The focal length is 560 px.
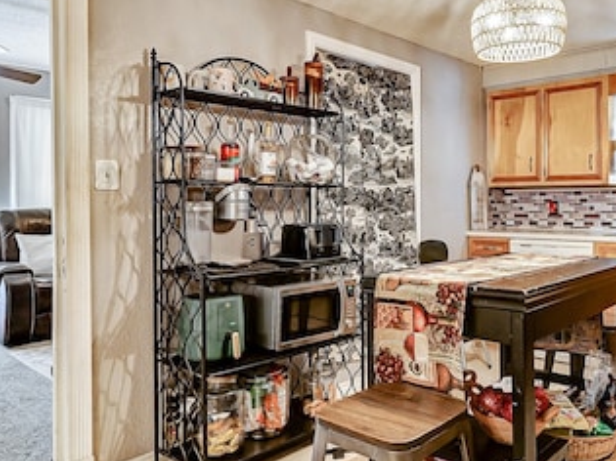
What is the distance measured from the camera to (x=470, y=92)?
15.2 ft

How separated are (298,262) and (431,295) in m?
1.28

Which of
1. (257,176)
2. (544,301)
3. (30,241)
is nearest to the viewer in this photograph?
(544,301)

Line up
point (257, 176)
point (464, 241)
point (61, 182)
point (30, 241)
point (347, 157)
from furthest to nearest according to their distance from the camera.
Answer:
point (30, 241) > point (464, 241) > point (347, 157) > point (257, 176) > point (61, 182)

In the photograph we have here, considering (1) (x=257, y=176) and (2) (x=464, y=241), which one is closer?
(1) (x=257, y=176)

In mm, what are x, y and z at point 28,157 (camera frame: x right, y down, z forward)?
(-2831, -791, 6319)

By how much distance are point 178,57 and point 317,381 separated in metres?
1.77

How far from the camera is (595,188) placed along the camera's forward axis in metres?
4.22

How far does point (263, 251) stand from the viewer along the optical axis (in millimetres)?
3160

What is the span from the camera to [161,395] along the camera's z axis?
2779 mm

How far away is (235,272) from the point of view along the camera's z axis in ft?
8.42

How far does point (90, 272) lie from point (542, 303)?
6.14ft

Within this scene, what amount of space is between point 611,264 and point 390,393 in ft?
3.33

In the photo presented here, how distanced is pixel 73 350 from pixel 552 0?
2.33 metres

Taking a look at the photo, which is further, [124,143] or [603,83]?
[603,83]

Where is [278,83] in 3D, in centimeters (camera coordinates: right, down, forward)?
(-14, -81, 307)

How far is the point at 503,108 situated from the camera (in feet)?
15.1

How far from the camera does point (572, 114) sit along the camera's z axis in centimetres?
414

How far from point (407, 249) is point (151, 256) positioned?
1990mm

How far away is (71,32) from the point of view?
8.04 feet

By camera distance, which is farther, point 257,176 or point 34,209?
point 34,209

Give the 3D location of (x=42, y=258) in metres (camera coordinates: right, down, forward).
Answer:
(-2.36, 0.23, 5.58)

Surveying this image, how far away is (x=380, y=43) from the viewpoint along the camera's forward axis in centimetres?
382
